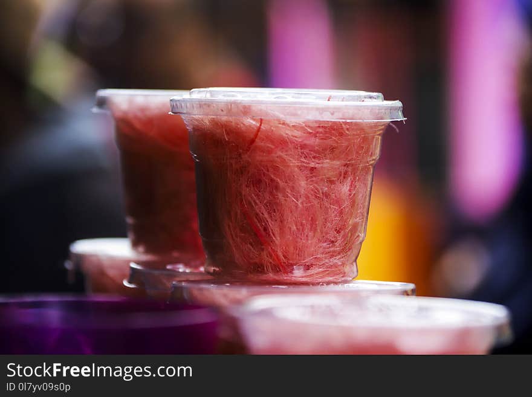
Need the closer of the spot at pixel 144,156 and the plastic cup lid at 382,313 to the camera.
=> the plastic cup lid at 382,313
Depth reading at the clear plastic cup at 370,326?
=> approx. 38.2cm
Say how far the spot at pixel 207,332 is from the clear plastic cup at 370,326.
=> approx. 5.8cm
